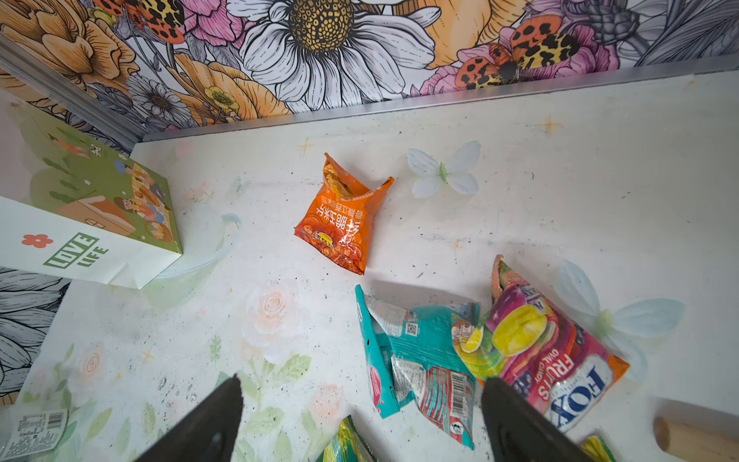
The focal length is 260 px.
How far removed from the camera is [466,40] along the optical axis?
35.6 cm

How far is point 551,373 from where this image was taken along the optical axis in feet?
0.74

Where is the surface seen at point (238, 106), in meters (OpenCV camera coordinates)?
(-0.262, -0.273, 0.549)

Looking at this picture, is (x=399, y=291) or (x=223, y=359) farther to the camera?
(x=223, y=359)

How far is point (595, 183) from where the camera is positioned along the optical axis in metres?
0.31

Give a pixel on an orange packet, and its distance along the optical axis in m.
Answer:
(344, 224), 0.335 m

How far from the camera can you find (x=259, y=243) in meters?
0.43

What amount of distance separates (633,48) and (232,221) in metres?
0.63

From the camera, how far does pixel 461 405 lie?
24.2 centimetres

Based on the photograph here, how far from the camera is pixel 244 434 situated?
0.34 meters

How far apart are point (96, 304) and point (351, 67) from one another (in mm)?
647

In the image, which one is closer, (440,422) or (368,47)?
(440,422)

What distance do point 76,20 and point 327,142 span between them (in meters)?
0.45

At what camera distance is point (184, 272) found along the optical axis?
46.8 cm

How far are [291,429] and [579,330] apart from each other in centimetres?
33.3

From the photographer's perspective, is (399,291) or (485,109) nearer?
(399,291)

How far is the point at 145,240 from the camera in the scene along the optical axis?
0.43m

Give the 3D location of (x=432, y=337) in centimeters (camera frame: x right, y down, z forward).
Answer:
(7.1, 8.8, 26.3)
